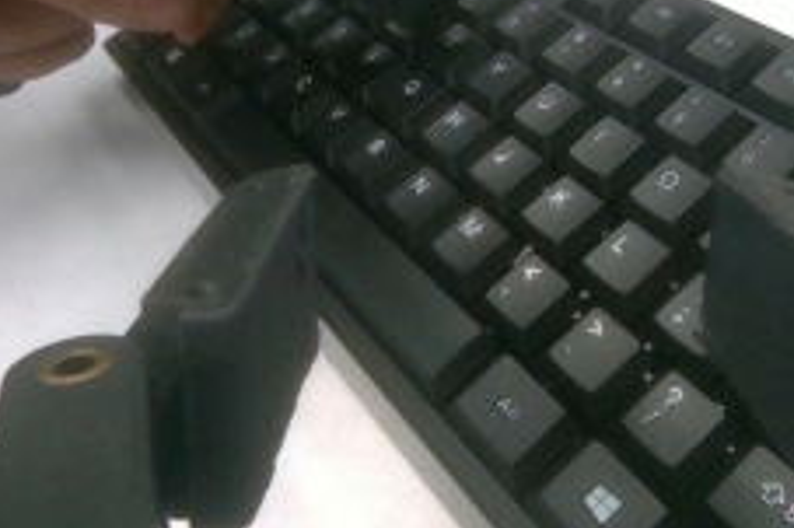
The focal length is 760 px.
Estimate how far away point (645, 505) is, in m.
0.127
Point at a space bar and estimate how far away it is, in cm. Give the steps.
Position in the image: (421, 326)
Opposite edges: (358, 316), (412, 262)
Span in the image = sqrt((412 - 358)^2 + (316 - 262)^2) = 76 px
Real span ≈ 1.7 cm
Distance = focal length * real span / span in the image = 760 * 1.7 / 76 = 17.0 cm
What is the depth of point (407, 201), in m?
0.181
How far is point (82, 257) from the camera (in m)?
0.225
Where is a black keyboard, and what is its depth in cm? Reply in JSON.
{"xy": [519, 152], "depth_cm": 18.1}
